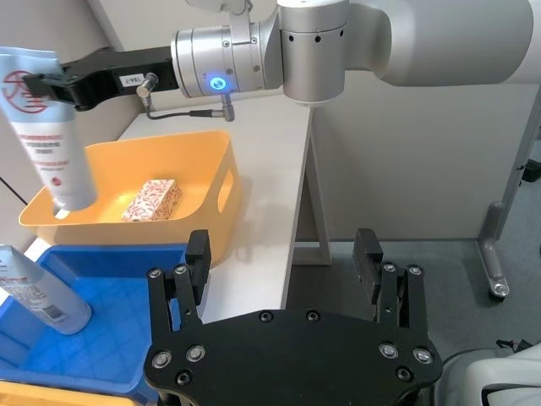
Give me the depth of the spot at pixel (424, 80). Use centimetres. 30.6 centimetres
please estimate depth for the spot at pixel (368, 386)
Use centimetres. 10.2 centimetres
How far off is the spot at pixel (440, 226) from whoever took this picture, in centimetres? 114.5 centimetres
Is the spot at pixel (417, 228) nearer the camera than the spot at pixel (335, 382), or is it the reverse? The spot at pixel (335, 382)
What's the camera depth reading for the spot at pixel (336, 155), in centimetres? 98.4 centimetres
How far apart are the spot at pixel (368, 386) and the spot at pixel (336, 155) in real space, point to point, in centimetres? 91.9 centimetres
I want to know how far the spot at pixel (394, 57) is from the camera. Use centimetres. 28.6 centimetres
